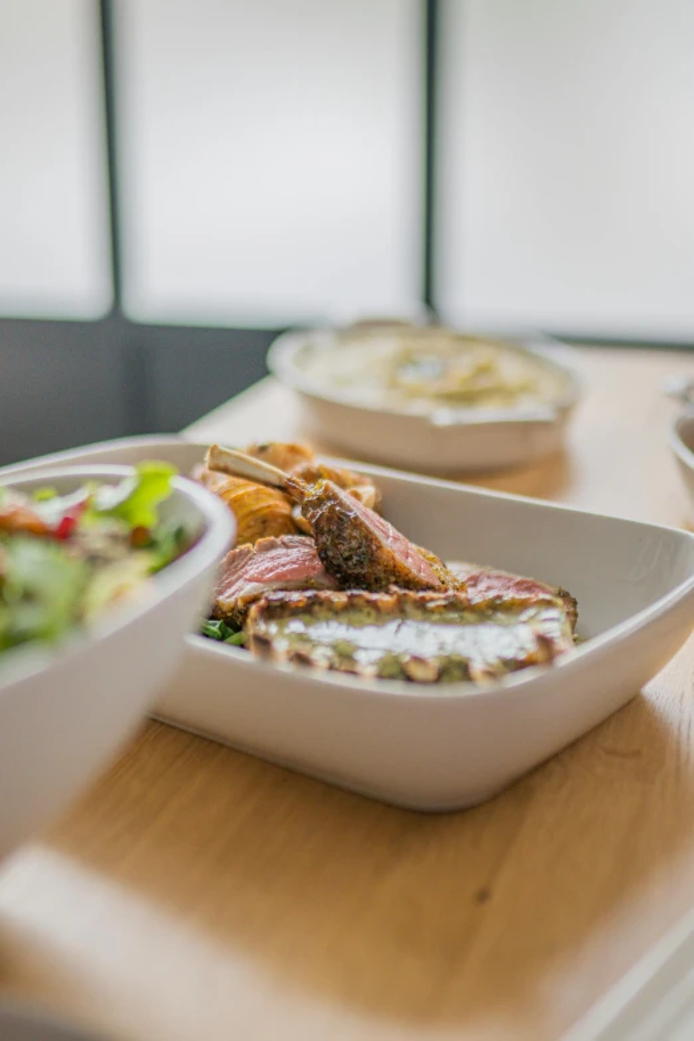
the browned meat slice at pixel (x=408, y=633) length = 128 mm
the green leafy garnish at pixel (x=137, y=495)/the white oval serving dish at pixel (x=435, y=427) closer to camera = the green leafy garnish
